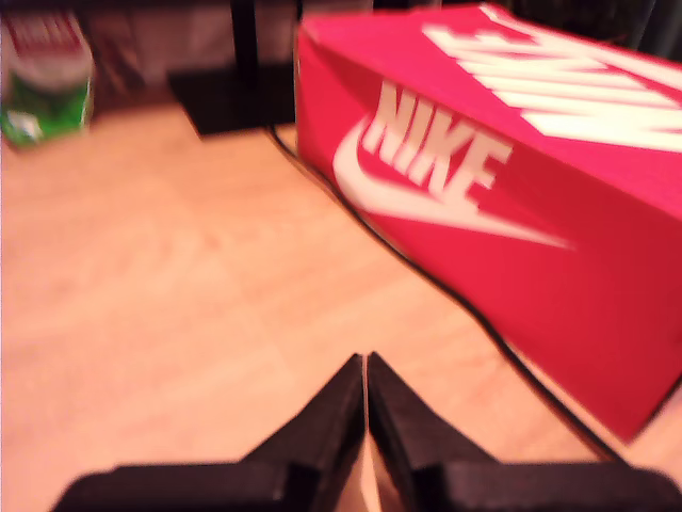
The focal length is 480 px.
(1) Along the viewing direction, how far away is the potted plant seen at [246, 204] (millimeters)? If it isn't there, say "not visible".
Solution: not visible
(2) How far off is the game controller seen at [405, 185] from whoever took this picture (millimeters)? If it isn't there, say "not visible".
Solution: not visible
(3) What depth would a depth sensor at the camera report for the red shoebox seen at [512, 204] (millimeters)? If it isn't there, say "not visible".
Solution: 248
